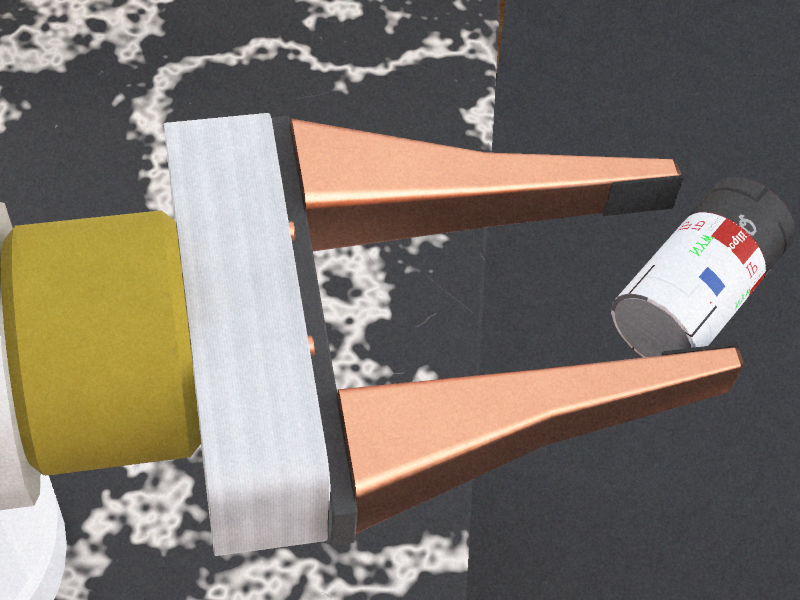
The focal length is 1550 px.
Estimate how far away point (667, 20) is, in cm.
221.2
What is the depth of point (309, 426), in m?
0.359
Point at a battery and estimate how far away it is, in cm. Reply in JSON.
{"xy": [705, 269], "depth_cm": 39.8}
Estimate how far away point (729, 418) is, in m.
1.842
